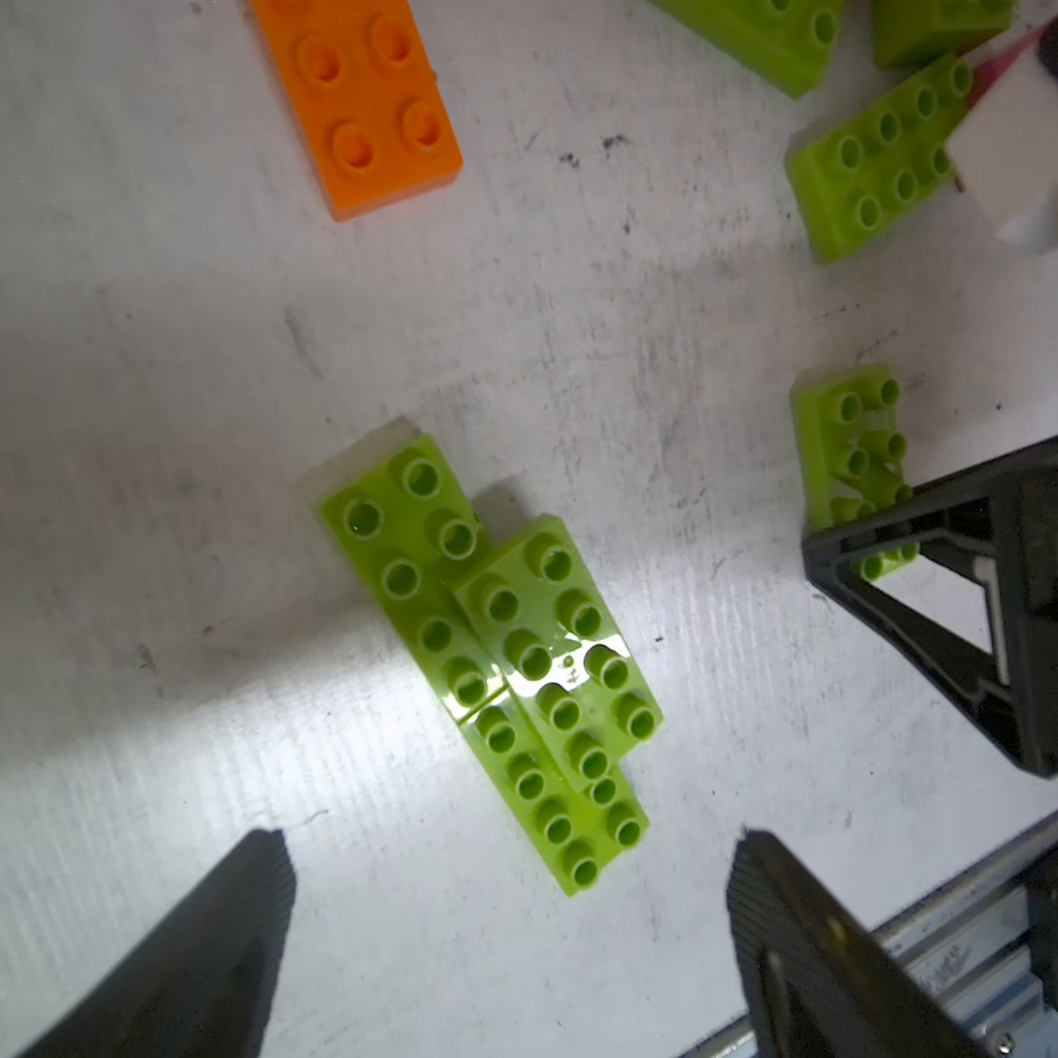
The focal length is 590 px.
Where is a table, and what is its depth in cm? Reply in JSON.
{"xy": [710, 459], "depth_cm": 17.7}
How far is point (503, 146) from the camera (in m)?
0.146
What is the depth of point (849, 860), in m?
0.219
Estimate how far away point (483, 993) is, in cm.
17.5
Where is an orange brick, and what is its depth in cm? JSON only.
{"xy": [355, 100], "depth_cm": 12.5}
